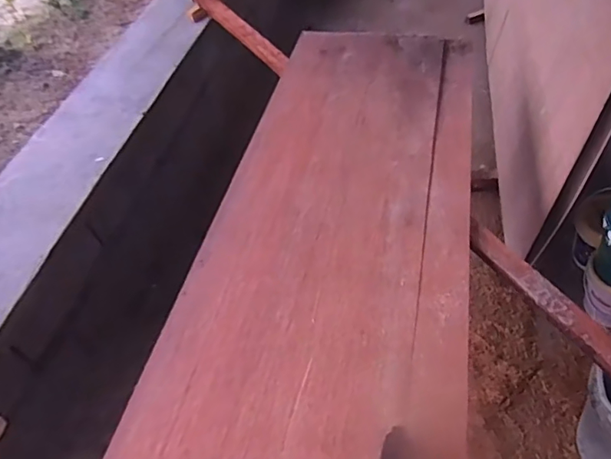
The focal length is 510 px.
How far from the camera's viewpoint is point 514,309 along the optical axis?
1519 millimetres

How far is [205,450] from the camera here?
89.8 cm

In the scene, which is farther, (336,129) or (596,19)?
(336,129)

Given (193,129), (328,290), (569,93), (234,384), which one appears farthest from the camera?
(193,129)

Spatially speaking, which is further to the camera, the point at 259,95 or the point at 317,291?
the point at 259,95

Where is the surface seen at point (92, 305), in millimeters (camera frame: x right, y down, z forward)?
(-658, 242, 1756)

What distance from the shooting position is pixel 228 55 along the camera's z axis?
2267mm

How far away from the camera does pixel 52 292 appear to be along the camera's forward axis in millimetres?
1640

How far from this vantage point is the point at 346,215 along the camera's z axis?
1.212 meters

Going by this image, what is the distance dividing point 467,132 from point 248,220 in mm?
635

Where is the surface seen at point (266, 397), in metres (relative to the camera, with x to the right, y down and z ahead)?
(-0.065, 0.304, 0.939)

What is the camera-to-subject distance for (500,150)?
75.04 inches

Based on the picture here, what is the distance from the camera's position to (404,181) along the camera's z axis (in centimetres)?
125.2

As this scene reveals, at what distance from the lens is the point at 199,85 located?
7.455ft

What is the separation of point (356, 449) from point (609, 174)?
48.31 inches

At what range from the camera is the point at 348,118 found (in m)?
1.451

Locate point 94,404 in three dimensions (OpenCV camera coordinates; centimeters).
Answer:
(-64.9, 55.1, 174.0)

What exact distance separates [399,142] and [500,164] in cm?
73.2

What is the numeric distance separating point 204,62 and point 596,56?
1.606 metres

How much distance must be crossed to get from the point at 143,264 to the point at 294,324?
3.277 feet

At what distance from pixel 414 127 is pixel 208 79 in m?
1.197

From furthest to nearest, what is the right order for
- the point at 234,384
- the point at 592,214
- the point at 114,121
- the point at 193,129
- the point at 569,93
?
the point at 193,129
the point at 114,121
the point at 592,214
the point at 569,93
the point at 234,384

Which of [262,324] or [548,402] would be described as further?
[548,402]
